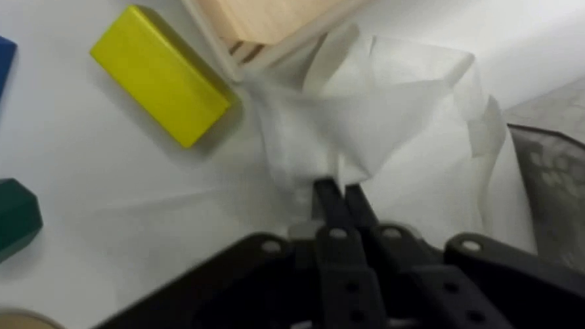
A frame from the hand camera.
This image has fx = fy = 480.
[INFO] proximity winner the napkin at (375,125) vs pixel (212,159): napkin at (375,125)
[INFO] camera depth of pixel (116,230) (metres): 0.251
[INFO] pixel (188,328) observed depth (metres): 0.091
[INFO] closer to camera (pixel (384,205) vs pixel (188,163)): pixel (384,205)
